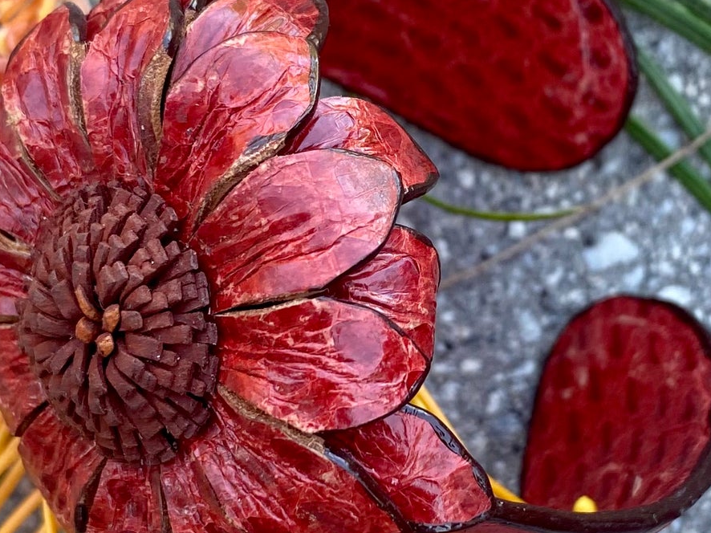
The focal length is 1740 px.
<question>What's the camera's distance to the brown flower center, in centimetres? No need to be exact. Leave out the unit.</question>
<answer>15</answer>
